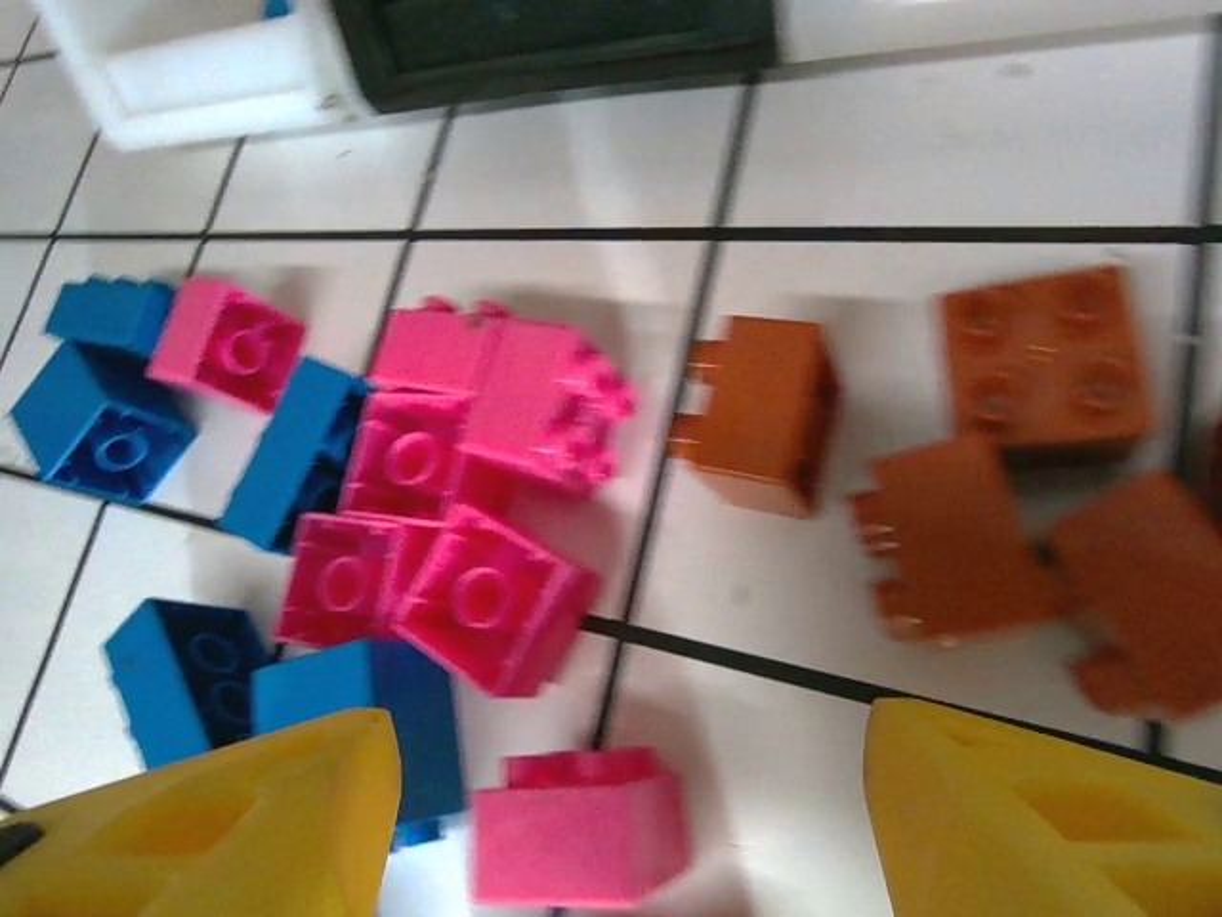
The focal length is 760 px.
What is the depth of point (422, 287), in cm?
22.5
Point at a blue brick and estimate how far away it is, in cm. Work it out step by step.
Position in the image: (107, 430)
Edges: (58, 483), (142, 371)
Size in the image = sqrt((142 - 58)**2 + (483 - 371)**2) = 140 px
True size ~ 4.2 cm
Distance = focal length * true size / size in the image = 760 * 4.2 / 140 = 22.8 cm
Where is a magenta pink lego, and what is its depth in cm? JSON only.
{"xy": [583, 830], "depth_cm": 13.0}
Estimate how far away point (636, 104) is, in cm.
21.1
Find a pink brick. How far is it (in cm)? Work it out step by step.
Position in the image: (226, 344)
Edges: (210, 393), (250, 294)
Size in the image = sqrt((250 - 210)**2 + (393 - 294)**2) = 107 px
True size ~ 3.2 cm
Distance = focal length * true size / size in the image = 760 * 3.2 / 107 = 22.7 cm
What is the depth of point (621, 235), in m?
0.200
